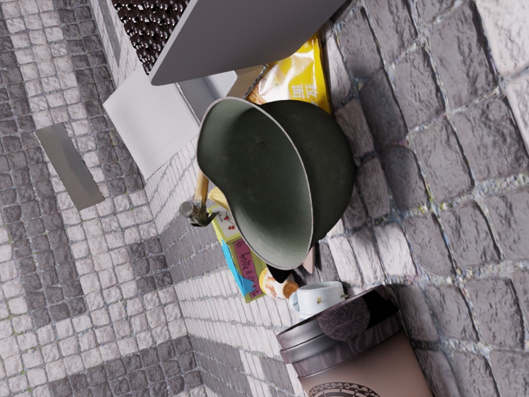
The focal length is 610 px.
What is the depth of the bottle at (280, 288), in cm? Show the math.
Edge pixels: (258, 277), (298, 288)
Real size ~ 8.1 cm
Size in the image = sqrt((298 - 258)**2 + (288 - 277)**2) = 41 px
Distance from the camera = focal length * real size / size in the image = 610 * 8.1 / 41 = 120.5 cm
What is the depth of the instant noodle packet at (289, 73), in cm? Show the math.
Edge pixels: (247, 97), (328, 97)
Real size ~ 12.3 cm
Size in the image = 328 - 247 = 81 px
Distance from the camera = focal length * real size / size in the image = 610 * 12.3 / 81 = 92.6 cm
